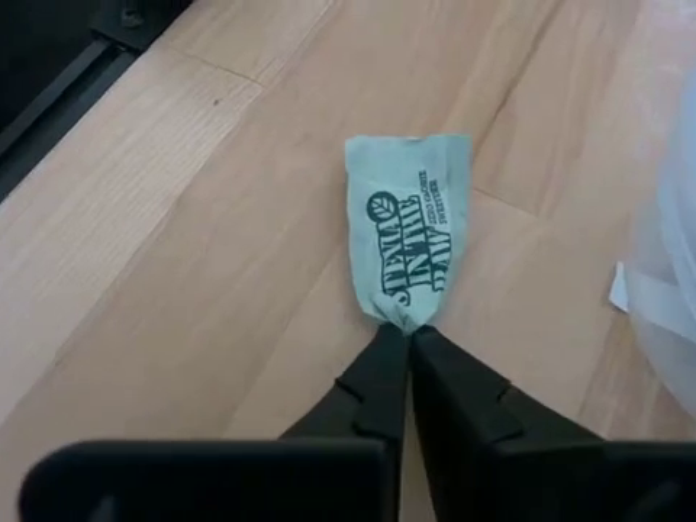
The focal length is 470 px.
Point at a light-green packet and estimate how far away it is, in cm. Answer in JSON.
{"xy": [409, 218], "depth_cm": 11.8}
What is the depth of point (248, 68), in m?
0.15
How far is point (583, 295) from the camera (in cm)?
11.6
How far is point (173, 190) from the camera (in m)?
0.13
